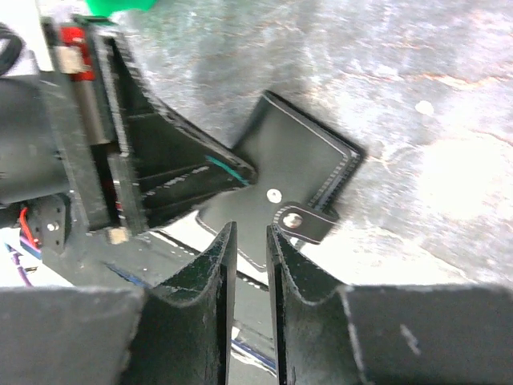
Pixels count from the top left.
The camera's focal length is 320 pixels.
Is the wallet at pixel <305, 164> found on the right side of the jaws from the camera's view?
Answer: yes
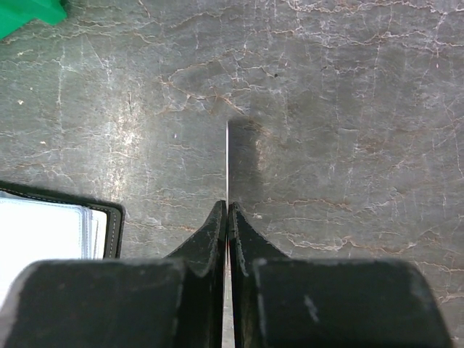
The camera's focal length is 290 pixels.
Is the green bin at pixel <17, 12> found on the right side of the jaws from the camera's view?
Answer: no
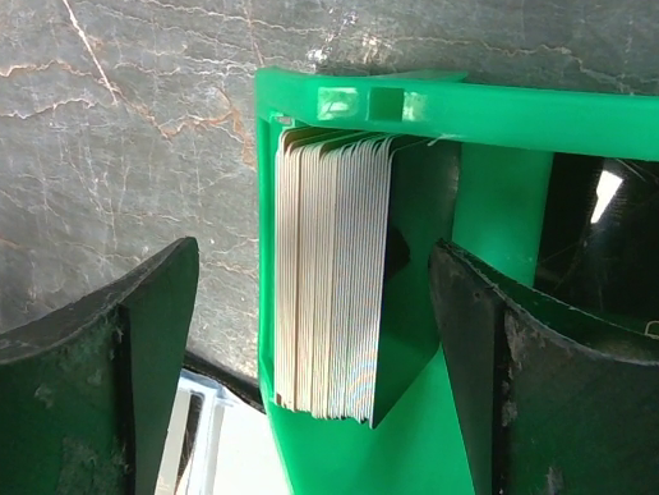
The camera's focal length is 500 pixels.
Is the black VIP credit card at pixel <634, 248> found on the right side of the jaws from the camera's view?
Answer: yes
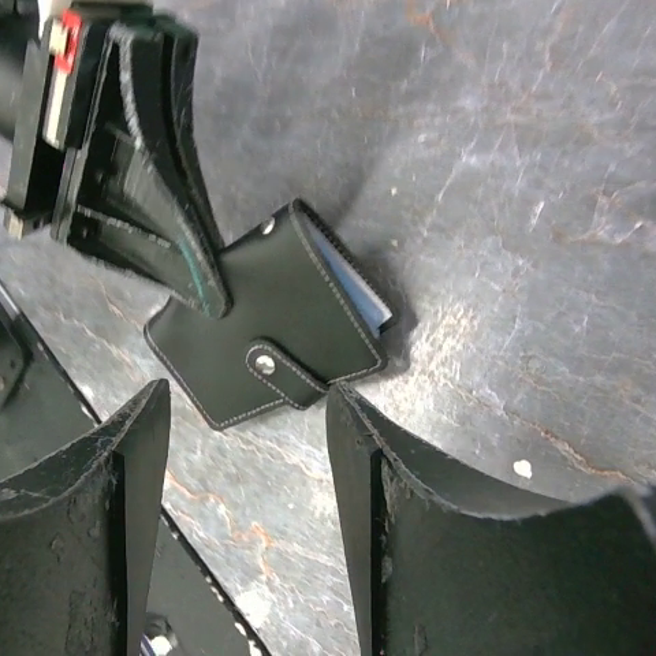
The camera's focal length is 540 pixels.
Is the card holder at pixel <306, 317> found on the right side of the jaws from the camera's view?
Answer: yes
